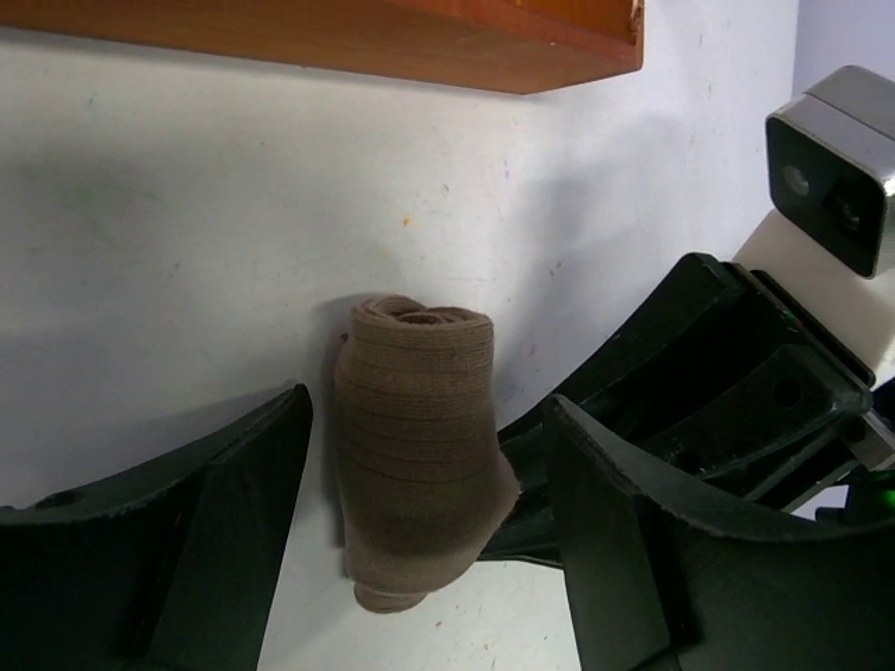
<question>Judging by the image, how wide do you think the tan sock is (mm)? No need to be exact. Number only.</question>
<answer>43</answer>
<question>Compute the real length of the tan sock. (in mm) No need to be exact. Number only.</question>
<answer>80</answer>
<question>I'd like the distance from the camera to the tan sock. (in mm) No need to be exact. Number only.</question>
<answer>137</answer>
